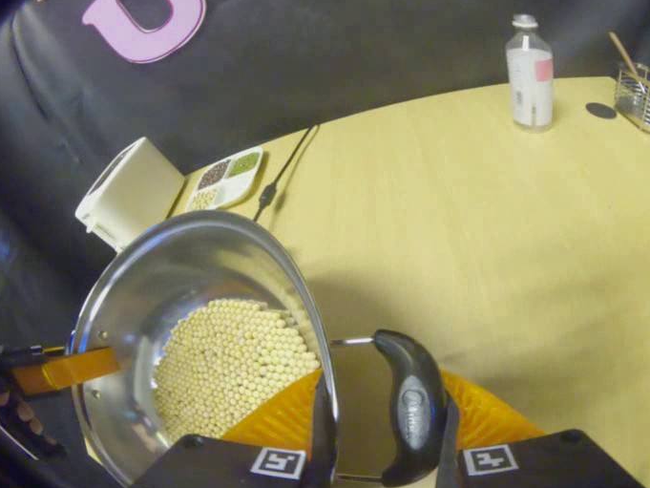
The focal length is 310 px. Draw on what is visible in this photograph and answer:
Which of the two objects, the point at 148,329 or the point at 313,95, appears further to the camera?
the point at 313,95

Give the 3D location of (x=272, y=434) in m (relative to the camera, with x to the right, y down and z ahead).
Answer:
(-0.021, 0.072, 0.084)

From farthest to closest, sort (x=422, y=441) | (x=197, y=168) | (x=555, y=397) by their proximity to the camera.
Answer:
(x=197, y=168) → (x=555, y=397) → (x=422, y=441)

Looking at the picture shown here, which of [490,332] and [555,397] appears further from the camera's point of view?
[490,332]

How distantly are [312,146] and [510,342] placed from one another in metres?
0.467

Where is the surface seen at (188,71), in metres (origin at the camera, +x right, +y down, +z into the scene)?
(-0.280, -0.364, 0.457)

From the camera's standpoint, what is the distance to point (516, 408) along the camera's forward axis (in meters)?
0.173

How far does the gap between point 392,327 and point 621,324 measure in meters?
0.217

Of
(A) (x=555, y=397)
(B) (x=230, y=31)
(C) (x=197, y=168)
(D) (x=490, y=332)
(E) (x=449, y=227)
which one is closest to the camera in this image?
(A) (x=555, y=397)

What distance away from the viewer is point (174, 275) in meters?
0.237

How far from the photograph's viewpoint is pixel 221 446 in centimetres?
6.9

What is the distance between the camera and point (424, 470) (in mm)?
76

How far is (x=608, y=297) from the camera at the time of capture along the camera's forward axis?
0.181m

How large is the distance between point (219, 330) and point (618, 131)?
56.5cm

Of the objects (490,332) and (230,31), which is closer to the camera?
(490,332)

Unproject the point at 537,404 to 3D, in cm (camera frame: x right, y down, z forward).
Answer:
(15.9, 14.8, 16.6)

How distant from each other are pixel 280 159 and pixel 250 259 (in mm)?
392

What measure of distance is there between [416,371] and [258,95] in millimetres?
577

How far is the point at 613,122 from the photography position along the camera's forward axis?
26.9 centimetres

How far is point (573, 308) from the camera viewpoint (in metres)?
0.196

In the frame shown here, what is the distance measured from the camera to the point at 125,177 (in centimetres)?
47.5

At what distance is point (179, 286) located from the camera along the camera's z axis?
0.243m

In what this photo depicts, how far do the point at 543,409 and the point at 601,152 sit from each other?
0.359 m
